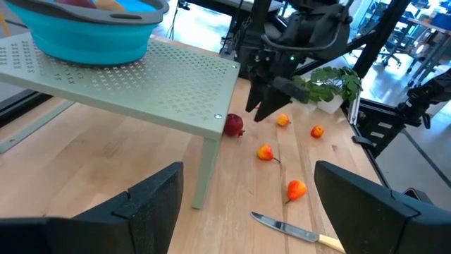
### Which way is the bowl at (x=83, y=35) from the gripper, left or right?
Looks like left.

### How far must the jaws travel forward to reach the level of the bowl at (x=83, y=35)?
Around 6.7 in to go.

